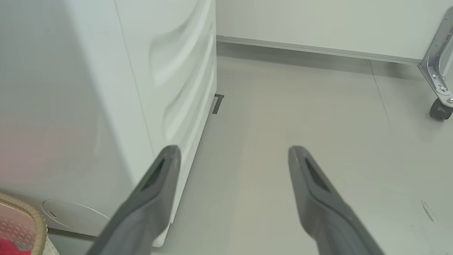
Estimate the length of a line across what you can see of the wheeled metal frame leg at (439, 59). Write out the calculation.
Real size ≈ 24.5 cm
Edge pixels: (438, 119), (441, 22)
Size in the image = √((441 - 438)² + (119 - 22)²) = 97 px
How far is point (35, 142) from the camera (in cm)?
27.0
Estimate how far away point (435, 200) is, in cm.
50.8
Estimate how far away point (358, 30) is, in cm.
72.0
